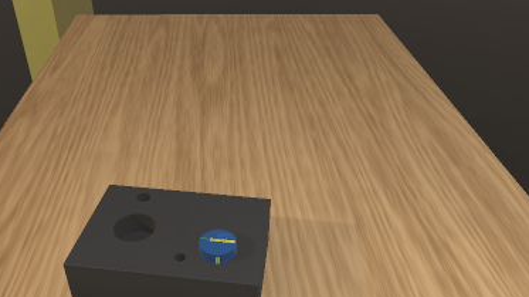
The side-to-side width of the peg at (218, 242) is 3 cm.
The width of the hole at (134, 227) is 3 cm.
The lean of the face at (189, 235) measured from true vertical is 90°.
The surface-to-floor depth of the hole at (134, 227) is 2 cm.
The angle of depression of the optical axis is 32°.
